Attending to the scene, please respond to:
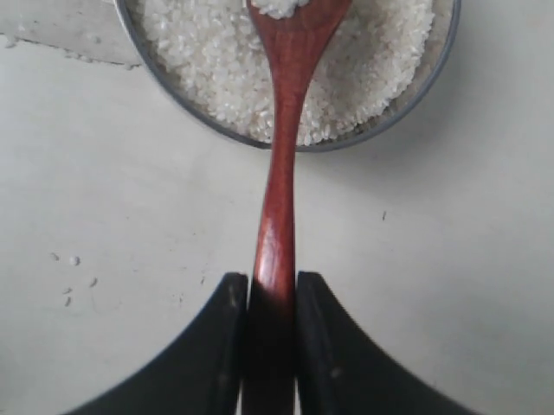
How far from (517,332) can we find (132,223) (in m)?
0.232

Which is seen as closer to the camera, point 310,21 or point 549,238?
point 310,21

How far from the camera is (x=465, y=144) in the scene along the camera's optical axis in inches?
9.89

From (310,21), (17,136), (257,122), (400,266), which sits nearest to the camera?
(310,21)

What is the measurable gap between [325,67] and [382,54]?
0.084 ft

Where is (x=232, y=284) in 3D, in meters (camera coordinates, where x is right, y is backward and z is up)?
(-0.011, -0.105, -0.024)

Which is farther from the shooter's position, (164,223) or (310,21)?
(164,223)

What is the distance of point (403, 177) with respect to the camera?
244mm

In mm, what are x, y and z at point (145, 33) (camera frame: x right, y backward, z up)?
(-47, -156, 57)

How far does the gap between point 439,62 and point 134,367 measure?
0.201 m

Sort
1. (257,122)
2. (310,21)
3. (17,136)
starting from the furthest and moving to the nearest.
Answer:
1. (17,136)
2. (257,122)
3. (310,21)

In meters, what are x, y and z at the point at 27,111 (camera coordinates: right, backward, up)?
(-0.117, -0.204, 0.037)

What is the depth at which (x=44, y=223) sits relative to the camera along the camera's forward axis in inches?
8.12

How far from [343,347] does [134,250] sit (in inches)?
6.25

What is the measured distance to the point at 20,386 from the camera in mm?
205

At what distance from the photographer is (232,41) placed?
164mm

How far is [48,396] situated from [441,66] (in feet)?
0.769

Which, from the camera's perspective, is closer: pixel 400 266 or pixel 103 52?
pixel 103 52

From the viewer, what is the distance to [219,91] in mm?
163

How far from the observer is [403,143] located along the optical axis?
24.3cm

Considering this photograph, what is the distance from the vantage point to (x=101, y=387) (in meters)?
0.213

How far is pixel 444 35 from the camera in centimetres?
17.8

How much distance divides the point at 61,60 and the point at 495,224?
0.828ft
